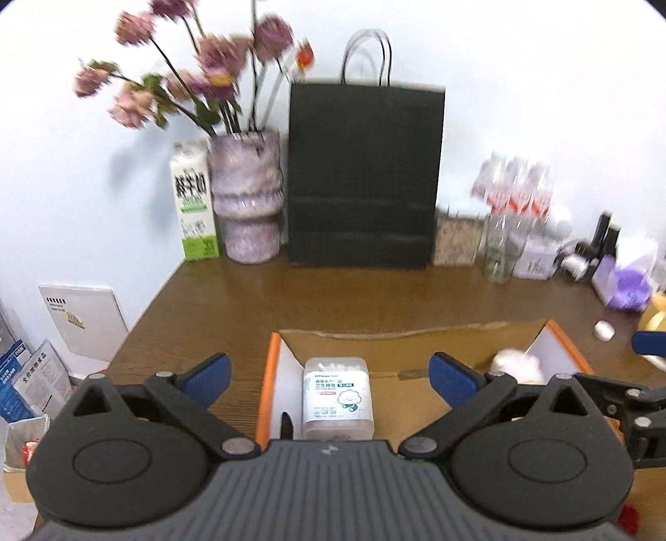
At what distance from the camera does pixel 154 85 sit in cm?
35.9

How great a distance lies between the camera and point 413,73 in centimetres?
48.5

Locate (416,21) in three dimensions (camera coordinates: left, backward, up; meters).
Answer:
(-0.163, -0.423, 0.492)

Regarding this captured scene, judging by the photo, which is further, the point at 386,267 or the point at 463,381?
the point at 386,267

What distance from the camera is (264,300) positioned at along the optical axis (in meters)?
0.48

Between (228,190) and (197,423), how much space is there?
0.48 m

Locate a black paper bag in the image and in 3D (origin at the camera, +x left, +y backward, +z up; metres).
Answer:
(362, 175), at (-0.050, -0.489, 0.170)

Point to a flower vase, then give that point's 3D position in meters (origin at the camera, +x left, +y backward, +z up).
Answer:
(246, 195), at (0.143, -0.495, 0.140)

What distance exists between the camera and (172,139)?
0.55 m

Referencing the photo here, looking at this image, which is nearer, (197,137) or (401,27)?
(401,27)

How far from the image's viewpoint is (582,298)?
1.567 ft

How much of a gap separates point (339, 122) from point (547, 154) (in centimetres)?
48.7

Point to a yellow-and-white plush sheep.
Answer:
[516, 366]

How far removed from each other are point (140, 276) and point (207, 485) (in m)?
0.85

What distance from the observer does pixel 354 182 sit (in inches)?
19.51

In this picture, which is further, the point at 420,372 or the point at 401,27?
the point at 401,27

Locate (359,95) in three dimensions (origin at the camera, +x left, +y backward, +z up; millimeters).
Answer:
(-44, -428, 289)

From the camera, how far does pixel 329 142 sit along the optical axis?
467 millimetres

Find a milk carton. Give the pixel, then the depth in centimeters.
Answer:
(193,207), 53.2 centimeters

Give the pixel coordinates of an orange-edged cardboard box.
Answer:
(273,366)

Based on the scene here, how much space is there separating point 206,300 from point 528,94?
754 mm

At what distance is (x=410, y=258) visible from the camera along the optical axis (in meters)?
0.55
